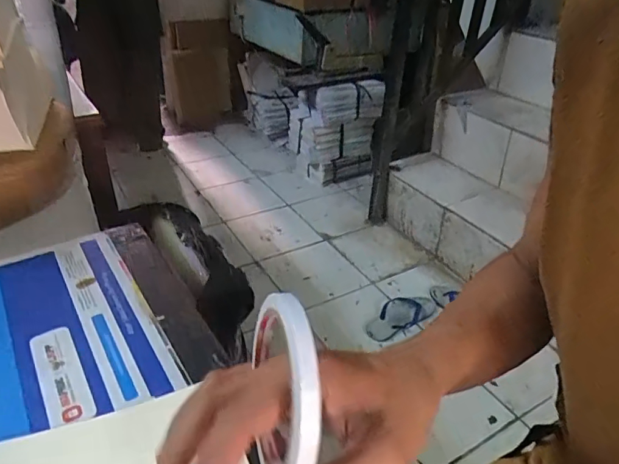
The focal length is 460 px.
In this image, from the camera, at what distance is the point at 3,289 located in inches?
15.22

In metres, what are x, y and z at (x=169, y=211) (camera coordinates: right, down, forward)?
(-0.280, -0.041, 0.913)

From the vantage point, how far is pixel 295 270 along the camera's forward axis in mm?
1642

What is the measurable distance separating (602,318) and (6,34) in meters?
0.650

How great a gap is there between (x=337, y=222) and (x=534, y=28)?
1220mm

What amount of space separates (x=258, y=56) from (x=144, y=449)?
274.3 cm

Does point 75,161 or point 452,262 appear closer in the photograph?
point 75,161

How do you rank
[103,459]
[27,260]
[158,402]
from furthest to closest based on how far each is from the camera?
1. [27,260]
2. [158,402]
3. [103,459]

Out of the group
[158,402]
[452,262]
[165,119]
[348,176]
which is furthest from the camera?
[165,119]

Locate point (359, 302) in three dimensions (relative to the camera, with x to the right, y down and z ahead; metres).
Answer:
(0.166, 0.237, 1.528)

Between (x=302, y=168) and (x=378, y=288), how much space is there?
2.845 ft

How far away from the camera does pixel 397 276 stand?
64.93 inches

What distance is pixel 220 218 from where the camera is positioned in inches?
75.19

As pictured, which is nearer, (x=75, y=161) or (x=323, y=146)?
(x=75, y=161)

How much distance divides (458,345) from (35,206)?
0.439m

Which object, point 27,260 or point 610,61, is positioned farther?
point 27,260

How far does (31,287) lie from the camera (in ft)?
1.288

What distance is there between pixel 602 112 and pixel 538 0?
216.3 cm

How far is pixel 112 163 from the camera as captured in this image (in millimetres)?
1972

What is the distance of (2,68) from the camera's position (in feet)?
1.350

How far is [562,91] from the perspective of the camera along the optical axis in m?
0.264

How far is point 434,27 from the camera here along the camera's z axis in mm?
1829

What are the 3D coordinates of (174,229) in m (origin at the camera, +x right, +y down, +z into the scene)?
(-0.238, -0.004, 0.805)
